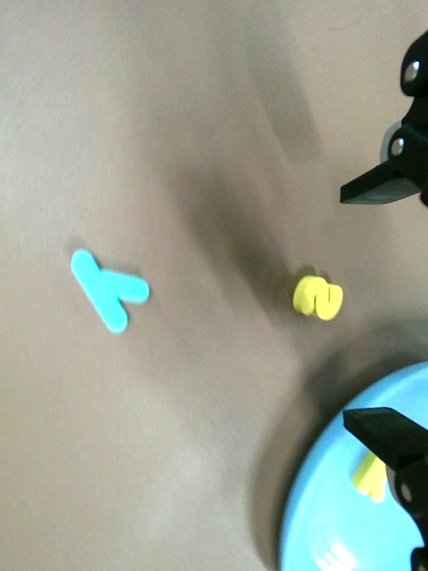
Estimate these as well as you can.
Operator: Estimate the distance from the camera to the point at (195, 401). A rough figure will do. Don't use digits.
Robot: seventeen centimetres
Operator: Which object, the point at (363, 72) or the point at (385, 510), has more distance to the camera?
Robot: the point at (385, 510)
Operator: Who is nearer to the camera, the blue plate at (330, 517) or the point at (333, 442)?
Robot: the point at (333, 442)
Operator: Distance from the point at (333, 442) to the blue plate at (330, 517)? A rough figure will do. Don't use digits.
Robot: seven centimetres
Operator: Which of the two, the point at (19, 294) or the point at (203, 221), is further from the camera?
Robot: the point at (203, 221)
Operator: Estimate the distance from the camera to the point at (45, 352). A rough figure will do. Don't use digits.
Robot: fourteen centimetres
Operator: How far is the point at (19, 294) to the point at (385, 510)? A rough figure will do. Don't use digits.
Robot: twenty-five centimetres
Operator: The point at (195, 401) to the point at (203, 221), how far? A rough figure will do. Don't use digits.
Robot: nine centimetres
